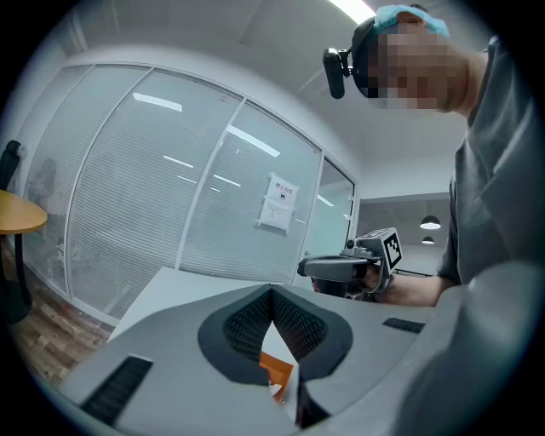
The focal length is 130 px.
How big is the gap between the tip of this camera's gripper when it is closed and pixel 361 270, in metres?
0.146

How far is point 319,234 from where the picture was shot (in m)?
1.516

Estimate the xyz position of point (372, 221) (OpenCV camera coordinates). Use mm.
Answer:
(2152, 94, 2393)

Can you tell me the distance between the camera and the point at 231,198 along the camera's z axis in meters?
0.976

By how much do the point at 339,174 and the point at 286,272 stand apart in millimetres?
1532

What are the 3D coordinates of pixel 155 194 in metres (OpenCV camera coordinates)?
(-0.827, -0.161, 0.705)

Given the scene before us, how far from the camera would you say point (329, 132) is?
5.185 ft

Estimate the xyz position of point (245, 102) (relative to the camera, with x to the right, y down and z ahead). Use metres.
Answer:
(-0.274, -1.132, 0.998)

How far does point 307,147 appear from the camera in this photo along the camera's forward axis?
4.480ft

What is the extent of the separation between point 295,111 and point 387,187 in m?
1.795

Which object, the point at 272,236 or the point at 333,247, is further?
the point at 333,247

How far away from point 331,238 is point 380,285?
160.8cm

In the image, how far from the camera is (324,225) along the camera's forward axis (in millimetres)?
1556

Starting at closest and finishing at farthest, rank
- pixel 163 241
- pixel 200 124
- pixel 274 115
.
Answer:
1. pixel 163 241
2. pixel 200 124
3. pixel 274 115

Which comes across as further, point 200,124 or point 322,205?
point 322,205

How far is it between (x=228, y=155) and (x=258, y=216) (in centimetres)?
56.9

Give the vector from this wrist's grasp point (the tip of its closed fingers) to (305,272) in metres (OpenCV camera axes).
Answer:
(0.039, 0.029, 0.070)

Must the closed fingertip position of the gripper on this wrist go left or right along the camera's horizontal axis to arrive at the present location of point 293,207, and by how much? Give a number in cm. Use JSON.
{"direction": "right", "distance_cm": 18.8}

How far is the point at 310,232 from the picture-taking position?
4.434ft

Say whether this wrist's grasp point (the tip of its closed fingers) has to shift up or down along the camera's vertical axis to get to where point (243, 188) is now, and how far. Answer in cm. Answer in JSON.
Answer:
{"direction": "up", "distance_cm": 29.1}

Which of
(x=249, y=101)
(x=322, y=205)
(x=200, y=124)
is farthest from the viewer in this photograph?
(x=322, y=205)

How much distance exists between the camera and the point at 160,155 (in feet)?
2.310

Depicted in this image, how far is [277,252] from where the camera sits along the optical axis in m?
1.181

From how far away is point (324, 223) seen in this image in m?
1.560

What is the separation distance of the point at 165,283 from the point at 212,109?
1352 millimetres

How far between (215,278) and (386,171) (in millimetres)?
2774

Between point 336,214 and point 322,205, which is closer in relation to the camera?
point 322,205
